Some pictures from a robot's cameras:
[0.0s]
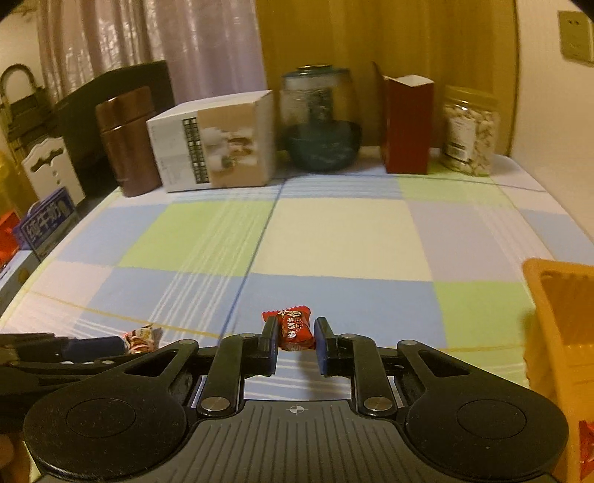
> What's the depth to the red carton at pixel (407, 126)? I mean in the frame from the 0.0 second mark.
33.4 cm.
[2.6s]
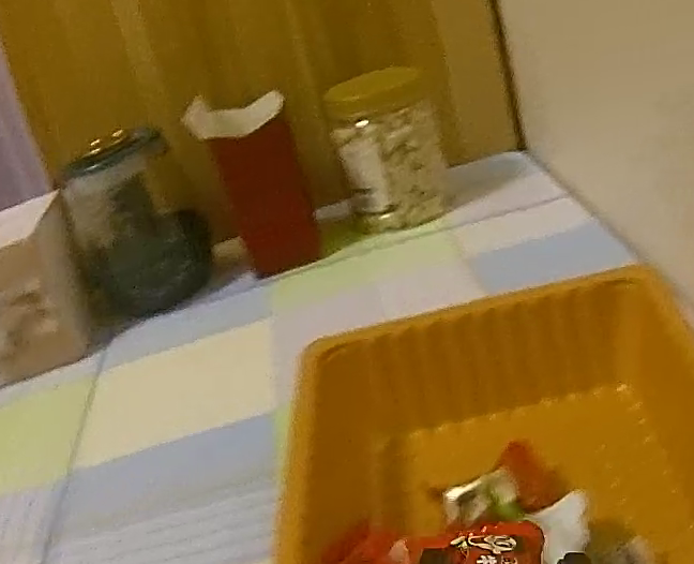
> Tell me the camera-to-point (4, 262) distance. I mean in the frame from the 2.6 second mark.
68.8 cm.
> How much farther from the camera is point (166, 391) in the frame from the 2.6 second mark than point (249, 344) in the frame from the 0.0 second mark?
52.9 cm.
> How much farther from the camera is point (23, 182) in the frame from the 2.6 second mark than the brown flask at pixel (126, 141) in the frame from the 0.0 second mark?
127.1 cm.
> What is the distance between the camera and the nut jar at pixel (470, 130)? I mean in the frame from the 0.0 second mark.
32.7 cm.
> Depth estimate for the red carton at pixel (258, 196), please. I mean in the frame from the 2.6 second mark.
71.5 cm.
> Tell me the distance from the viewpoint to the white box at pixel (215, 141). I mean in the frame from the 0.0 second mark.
36.3 cm.
